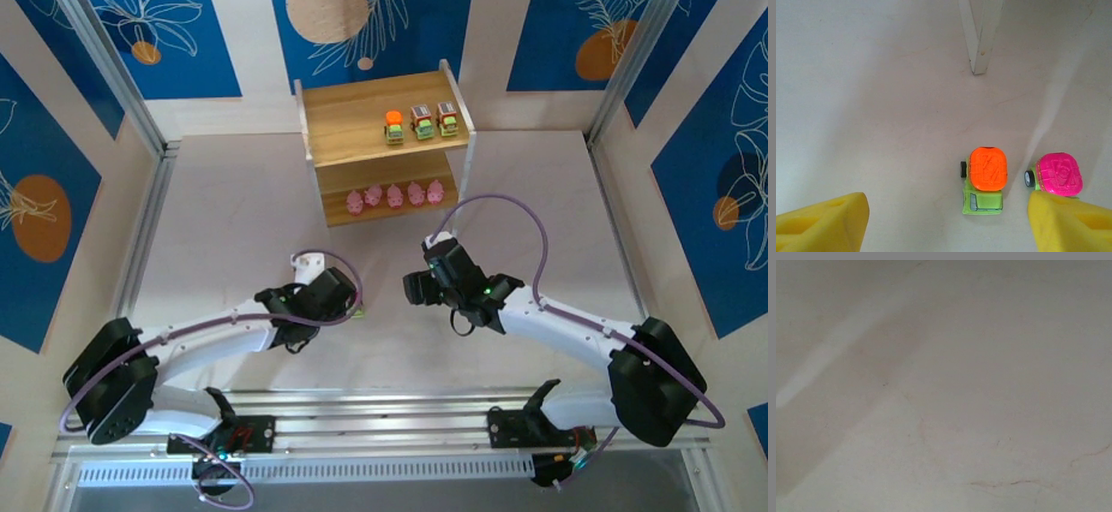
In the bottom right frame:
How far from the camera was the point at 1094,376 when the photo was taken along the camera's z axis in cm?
19.1

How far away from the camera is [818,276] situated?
252 millimetres

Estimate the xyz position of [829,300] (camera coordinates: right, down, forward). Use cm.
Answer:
(-7.5, -5.6, 24.4)

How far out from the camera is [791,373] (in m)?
0.230

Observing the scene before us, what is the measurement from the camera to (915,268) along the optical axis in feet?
0.784

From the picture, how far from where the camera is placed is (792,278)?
25.6 cm

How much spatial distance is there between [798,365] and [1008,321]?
134 millimetres

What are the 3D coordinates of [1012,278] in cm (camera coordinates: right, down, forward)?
(4.3, -6.7, 22.3)

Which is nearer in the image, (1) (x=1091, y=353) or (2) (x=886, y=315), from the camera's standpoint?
(1) (x=1091, y=353)

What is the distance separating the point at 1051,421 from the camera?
0.188 metres

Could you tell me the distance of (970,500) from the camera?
7.17 inches

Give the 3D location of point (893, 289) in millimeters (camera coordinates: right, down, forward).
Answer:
(-32, -62, 237)

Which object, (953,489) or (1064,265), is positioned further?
(1064,265)

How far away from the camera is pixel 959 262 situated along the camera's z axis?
234mm

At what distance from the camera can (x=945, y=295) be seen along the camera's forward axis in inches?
8.97

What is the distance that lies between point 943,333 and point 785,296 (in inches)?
4.54

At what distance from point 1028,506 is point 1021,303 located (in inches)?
4.71

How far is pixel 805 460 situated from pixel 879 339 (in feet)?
0.278

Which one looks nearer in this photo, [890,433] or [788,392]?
[890,433]

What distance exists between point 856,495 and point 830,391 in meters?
0.066

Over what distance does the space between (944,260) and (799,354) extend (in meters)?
0.111
